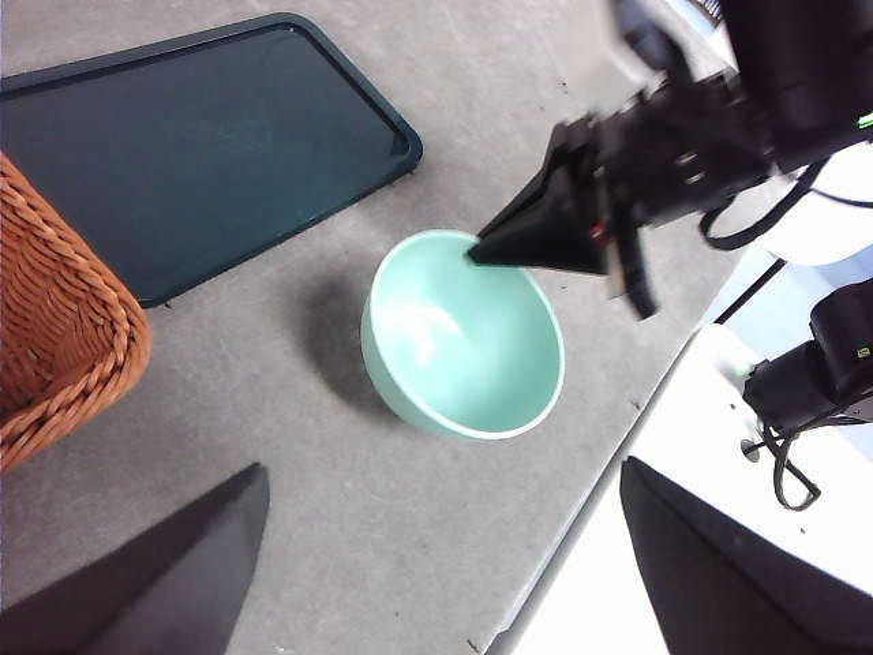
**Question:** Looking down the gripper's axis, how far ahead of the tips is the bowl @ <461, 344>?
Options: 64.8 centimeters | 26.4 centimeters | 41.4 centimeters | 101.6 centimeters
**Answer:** 26.4 centimeters

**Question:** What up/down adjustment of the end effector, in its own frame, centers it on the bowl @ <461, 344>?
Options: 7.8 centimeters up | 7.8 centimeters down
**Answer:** 7.8 centimeters down

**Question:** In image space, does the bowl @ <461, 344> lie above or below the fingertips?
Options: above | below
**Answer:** above

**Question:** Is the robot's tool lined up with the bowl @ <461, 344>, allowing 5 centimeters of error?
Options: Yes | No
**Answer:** No

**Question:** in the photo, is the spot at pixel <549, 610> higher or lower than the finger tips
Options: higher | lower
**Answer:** lower

